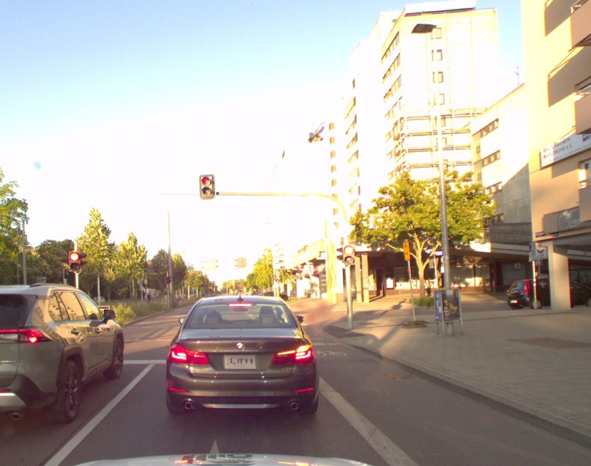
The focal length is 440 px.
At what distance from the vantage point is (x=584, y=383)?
6.62 meters

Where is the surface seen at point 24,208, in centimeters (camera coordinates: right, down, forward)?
(-4228, -410, 6230)

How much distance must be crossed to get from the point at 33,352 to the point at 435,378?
612 centimetres

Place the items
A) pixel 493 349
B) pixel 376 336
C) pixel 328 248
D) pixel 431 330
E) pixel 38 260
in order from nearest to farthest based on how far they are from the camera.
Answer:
pixel 493 349
pixel 376 336
pixel 431 330
pixel 328 248
pixel 38 260

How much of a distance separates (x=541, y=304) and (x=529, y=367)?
17.3 meters

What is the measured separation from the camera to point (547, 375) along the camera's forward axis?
7135 mm

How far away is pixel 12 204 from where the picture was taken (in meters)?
62.2

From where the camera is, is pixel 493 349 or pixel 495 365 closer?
pixel 495 365

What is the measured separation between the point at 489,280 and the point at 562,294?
31.9 m

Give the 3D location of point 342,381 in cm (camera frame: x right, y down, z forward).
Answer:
(72, 244, 731)

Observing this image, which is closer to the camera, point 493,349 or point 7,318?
point 7,318

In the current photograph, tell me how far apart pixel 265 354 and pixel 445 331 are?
9.48 metres

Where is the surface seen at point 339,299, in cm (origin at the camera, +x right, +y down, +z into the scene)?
(374, 624, 4201)

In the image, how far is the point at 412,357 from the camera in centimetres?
909

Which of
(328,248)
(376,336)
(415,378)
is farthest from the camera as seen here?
(328,248)

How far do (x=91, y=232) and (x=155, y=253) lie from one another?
2622 centimetres

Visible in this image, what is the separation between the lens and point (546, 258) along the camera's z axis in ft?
71.8

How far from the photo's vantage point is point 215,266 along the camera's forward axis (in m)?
73.5

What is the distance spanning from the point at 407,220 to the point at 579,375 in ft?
86.1

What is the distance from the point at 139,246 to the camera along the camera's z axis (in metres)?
33.5

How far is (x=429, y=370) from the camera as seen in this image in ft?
25.6

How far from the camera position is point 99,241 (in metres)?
24.2
